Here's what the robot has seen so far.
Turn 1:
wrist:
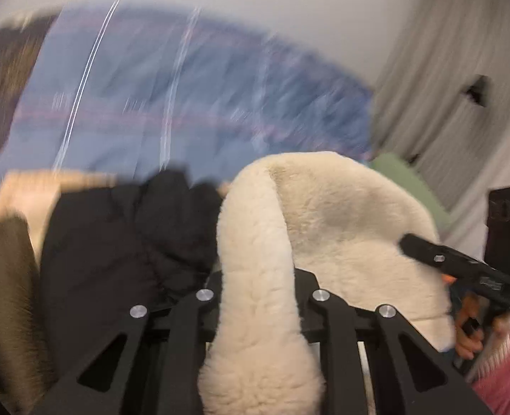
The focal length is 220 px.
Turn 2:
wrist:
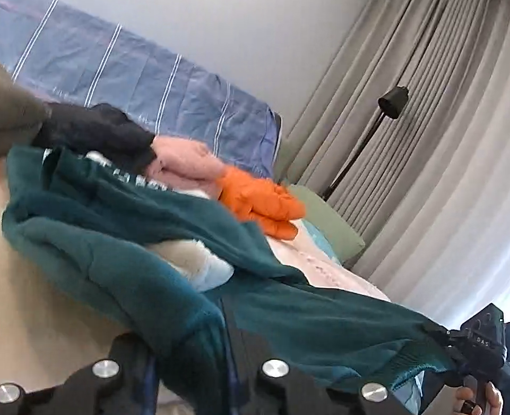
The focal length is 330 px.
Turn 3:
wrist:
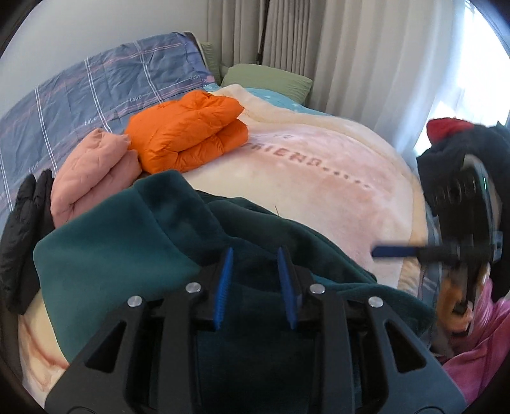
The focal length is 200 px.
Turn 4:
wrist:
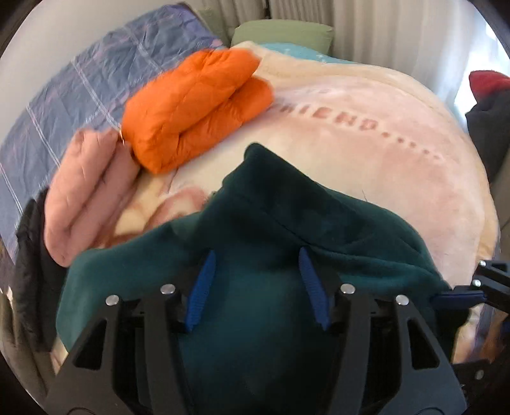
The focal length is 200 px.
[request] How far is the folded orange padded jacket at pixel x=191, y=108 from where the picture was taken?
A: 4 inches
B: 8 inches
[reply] B: 8 inches
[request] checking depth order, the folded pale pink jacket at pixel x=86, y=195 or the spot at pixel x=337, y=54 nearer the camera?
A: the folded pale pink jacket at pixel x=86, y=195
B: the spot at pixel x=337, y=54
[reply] A: the folded pale pink jacket at pixel x=86, y=195
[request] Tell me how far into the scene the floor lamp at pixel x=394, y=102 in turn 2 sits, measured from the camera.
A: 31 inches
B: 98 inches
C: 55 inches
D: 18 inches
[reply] C: 55 inches
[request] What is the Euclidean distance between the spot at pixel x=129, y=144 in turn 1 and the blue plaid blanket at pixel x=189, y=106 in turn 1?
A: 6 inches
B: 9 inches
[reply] B: 9 inches
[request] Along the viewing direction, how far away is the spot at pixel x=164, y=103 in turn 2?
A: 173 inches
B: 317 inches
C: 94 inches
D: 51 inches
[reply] D: 51 inches
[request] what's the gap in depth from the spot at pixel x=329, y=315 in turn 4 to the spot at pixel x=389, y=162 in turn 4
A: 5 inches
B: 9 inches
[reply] A: 5 inches
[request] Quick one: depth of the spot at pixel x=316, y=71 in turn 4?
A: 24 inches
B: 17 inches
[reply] B: 17 inches
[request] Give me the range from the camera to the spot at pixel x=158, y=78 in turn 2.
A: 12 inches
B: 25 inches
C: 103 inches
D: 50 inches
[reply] D: 50 inches
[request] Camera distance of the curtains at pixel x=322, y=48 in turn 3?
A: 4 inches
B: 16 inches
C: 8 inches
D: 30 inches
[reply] D: 30 inches
